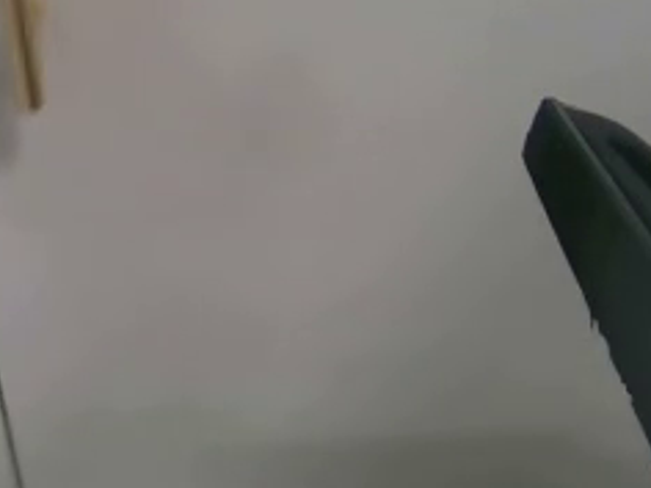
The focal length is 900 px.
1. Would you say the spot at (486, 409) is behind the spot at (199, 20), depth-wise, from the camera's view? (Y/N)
Y
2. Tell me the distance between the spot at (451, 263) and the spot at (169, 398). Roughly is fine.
144 millimetres
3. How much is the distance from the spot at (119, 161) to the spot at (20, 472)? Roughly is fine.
213 millimetres
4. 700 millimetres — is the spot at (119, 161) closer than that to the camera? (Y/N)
Y
